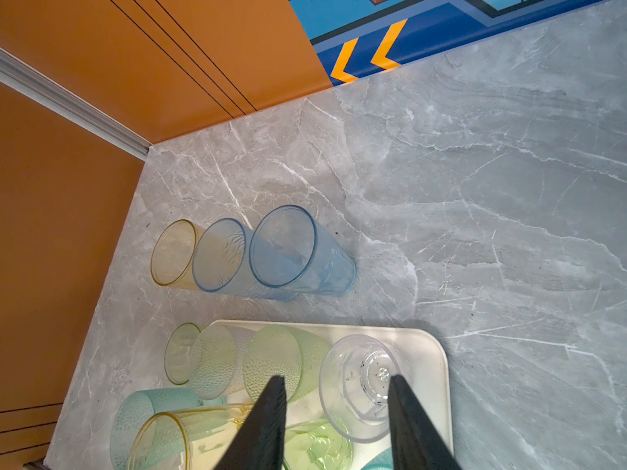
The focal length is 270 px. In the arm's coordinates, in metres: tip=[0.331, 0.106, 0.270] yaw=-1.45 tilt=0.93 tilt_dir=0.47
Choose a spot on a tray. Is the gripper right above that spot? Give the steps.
Tray: pixel (418, 346)
Going straight down, the gripper lands at: (432, 362)
Gap right in the image ≈ -0.013 m
Gap up in the image ≈ 0.017 m
Image right, in the arm's axes = (cos(yaw), sin(yaw)) = (cos(-1.45), sin(-1.45)) = (0.121, -0.993)
Image up, in the arm's axes = (-sin(yaw), cos(yaw)) = (0.993, 0.121)
Move = gap right * image right + gap up * image up = -0.013 * (0.121, -0.993) + 0.017 * (0.993, 0.121) = (0.015, 0.015) m
Goal = tip + move = (0.331, 0.106) + (0.015, 0.015) = (0.346, 0.121) m
Length of the move = sqrt(0.015^2 + 0.015^2) = 0.021 m
Lined up (within 0.02 m)? 0.021 >= 0.02, so no
